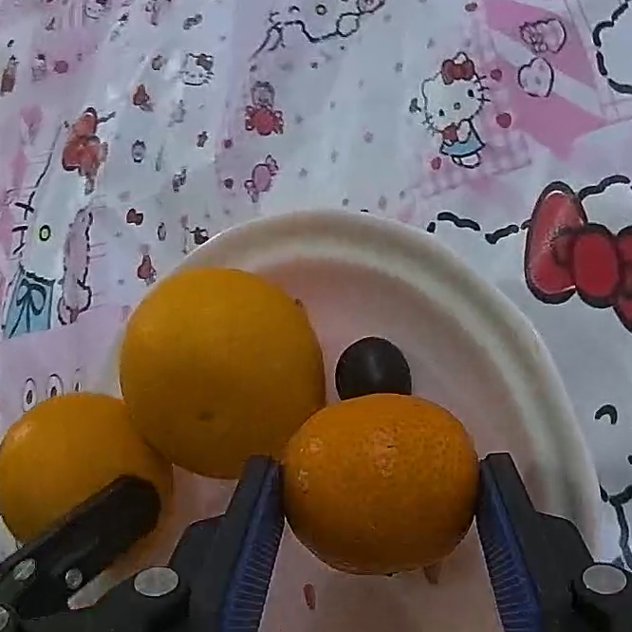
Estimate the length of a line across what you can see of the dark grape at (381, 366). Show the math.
Physical size ~ 2.2 cm
Edge pixels: (335, 370), (408, 364)
Size in pixels = sqrt((408 - 335)**2 + (370 - 364)**2) = 73 px
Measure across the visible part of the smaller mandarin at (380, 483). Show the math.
Physical size ~ 3.6 cm
Edge pixels: (380, 394), (380, 572)
Size in pixels = 572 - 394 = 178 px
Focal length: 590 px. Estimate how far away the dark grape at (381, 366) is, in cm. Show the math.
Distance = focal length * physical size / size in pixels = 590 * 2.2 / 73 = 17.8 cm
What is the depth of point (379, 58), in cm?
19.3
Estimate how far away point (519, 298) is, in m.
0.151
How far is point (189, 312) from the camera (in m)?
0.152
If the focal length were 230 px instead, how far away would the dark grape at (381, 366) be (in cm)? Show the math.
Distance = focal length * physical size / size in pixels = 230 * 2.2 / 73 = 6.9 cm
